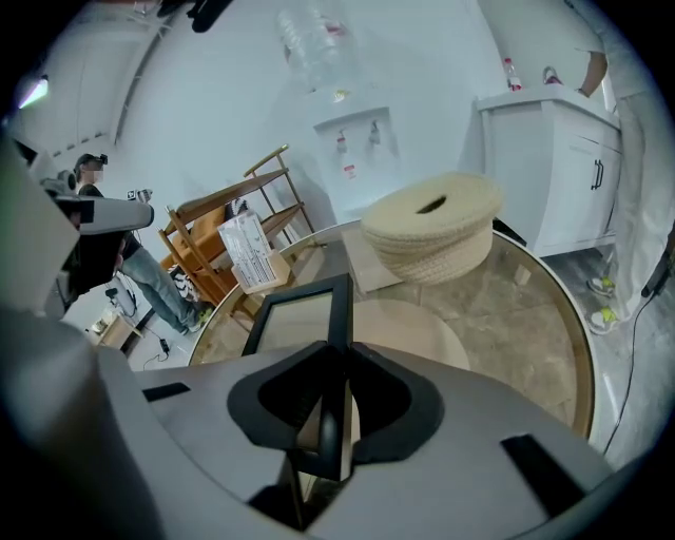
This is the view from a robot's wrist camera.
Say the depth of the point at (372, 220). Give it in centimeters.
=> Approximately 19.0 cm.
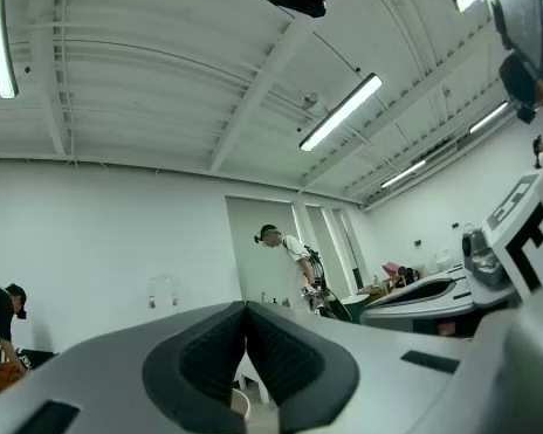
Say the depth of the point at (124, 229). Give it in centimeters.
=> Approximately 151.1 cm.
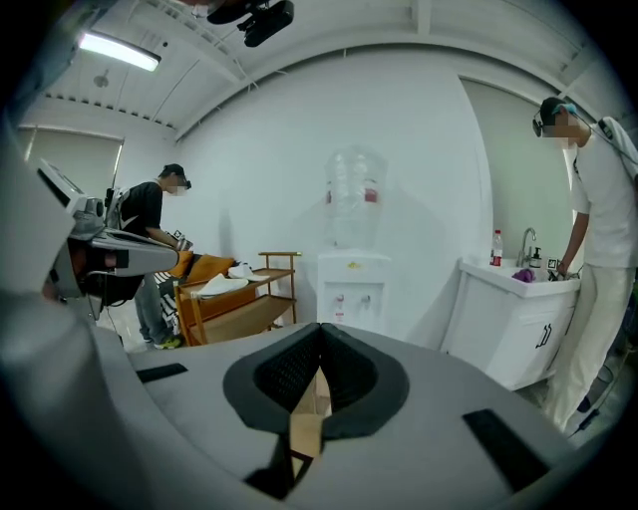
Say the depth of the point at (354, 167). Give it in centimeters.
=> Approximately 60.9 cm.
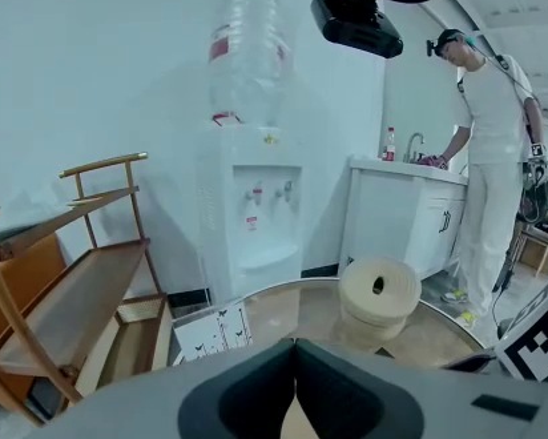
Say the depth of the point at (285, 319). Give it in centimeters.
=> Approximately 44.7 cm.
